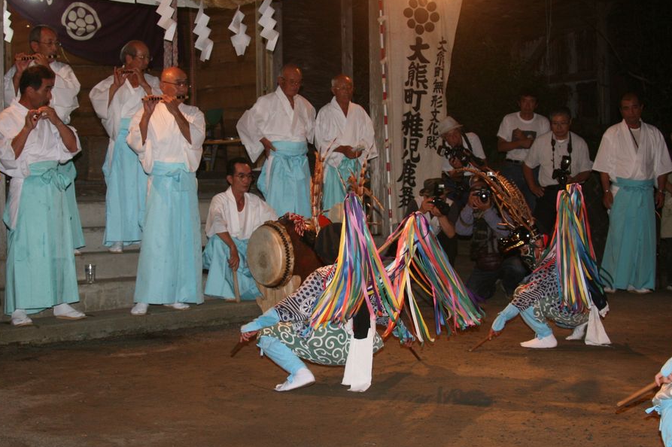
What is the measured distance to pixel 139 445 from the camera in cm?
459

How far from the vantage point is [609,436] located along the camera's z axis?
467 centimetres

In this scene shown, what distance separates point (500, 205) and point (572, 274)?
45.5 inches

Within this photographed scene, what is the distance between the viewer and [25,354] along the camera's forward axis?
690 centimetres

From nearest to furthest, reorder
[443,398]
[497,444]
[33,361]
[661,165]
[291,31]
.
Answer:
[497,444]
[443,398]
[33,361]
[661,165]
[291,31]

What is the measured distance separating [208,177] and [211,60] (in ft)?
8.28

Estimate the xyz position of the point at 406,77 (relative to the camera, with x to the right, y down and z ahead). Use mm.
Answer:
(797, -1648, 9815)

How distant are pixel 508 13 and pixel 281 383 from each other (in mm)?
11368

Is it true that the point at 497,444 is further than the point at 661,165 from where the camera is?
No

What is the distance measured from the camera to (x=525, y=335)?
7476 millimetres

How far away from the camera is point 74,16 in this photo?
39.2ft

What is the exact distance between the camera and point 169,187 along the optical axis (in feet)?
26.4

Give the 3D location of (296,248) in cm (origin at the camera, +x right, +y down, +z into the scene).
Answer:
(-28, 18, 629)

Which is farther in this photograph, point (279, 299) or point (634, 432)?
point (279, 299)

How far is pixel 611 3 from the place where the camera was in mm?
14800

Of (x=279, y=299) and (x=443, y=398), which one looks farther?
(x=279, y=299)

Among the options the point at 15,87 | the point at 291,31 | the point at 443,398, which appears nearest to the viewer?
the point at 443,398

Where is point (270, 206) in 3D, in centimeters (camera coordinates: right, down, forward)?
(-66, -17, 888)

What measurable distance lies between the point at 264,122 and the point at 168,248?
1829mm

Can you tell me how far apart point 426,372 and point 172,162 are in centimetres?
325

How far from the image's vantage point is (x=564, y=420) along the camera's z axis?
498 cm

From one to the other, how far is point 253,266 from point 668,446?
3.41 meters

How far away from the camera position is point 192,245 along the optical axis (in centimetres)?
818
